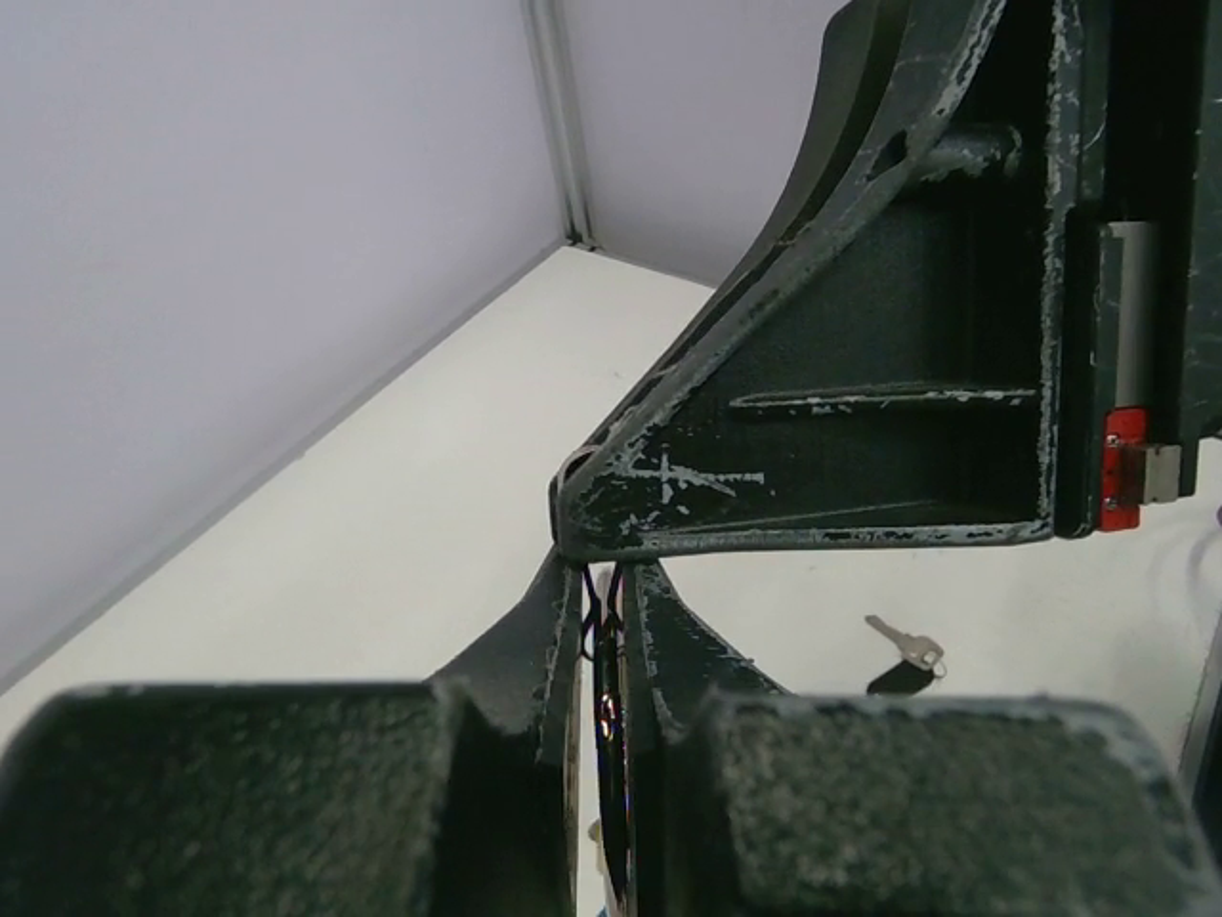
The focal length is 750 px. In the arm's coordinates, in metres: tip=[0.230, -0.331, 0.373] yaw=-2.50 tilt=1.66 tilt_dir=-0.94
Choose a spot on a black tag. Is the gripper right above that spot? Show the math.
Black tag: pixel (905, 679)
Spot straight below the gripper: (612, 556)
Offset right in the picture: about 0.148 m
Offset up in the picture: about 0.153 m, ignoring height (the point only appears below the landing spot because of the viewpoint)
Picture right, in the arm's axes = (cos(yaw), sin(yaw)) = (cos(-2.50), sin(-2.50)) = (-0.801, -0.598)
Picture up, in the arm's axes = (-sin(yaw), cos(yaw)) = (0.598, -0.801)
Move = offset right * picture right + offset up * picture up = 0.148 * (-0.801, -0.598) + 0.153 * (0.598, -0.801) = (-0.027, -0.211) m
New position = tip + move = (0.230, -0.331) + (-0.027, -0.211) = (0.203, -0.542) m
Length of the move = sqrt((-0.027)^2 + (-0.211)^2) = 0.213 m
Lined up (within 0.02 m)? 0.213 >= 0.02, so no
